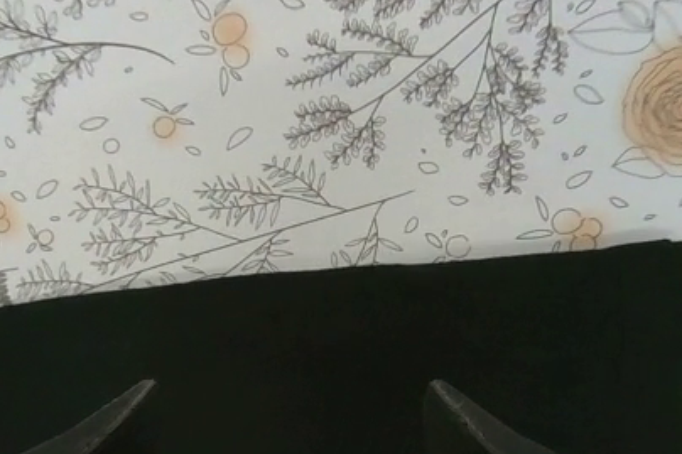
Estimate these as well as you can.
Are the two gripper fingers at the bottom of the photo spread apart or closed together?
Spread apart
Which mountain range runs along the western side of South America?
The Andes run along the western side of South America.
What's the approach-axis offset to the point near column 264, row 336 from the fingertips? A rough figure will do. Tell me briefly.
7 cm more.
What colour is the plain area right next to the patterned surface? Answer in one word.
Black
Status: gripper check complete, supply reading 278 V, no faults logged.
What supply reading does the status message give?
278 V
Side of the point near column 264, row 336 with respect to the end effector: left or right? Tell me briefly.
Left!
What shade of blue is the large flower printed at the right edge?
It's orange, not blue
